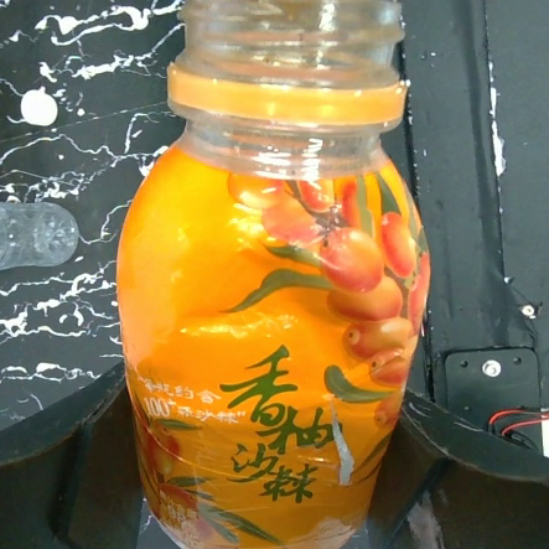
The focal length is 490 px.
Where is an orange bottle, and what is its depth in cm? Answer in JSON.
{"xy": [275, 265], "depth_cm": 7.6}
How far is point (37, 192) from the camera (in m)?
0.497
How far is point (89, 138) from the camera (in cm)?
46.8
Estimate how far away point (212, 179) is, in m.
0.077
